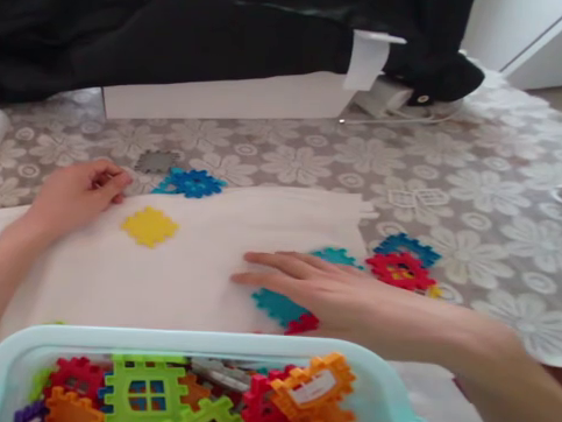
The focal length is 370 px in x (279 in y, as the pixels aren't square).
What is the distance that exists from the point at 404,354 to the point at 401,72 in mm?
478

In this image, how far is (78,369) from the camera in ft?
0.761

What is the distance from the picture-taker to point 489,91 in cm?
79.1

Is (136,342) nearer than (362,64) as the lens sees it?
Yes

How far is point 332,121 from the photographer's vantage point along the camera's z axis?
2.083ft

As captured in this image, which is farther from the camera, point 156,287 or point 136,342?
point 156,287

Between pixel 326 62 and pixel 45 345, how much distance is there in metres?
0.475

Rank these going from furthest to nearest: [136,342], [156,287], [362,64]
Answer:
[362,64]
[156,287]
[136,342]

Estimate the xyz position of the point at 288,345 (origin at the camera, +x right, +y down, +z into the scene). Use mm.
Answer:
(4, 105, 233)

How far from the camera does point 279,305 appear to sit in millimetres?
385

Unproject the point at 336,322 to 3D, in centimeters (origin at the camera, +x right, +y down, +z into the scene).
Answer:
(3.7, 11.0, 31.2)

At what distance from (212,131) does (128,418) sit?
0.480 meters

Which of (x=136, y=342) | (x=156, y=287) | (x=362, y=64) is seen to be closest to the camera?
(x=136, y=342)

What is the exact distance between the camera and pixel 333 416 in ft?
0.848

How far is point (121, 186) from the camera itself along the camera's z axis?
39.2cm

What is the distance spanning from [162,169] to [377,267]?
10.95 inches

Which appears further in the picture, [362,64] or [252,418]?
[362,64]

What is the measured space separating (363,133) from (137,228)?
389 mm

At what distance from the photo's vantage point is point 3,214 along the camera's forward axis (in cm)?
33.6

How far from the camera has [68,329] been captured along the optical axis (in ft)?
0.613

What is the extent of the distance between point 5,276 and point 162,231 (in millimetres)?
182

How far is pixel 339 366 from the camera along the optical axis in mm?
246

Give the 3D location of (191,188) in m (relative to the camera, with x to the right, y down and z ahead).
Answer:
(-0.104, -0.039, 0.456)
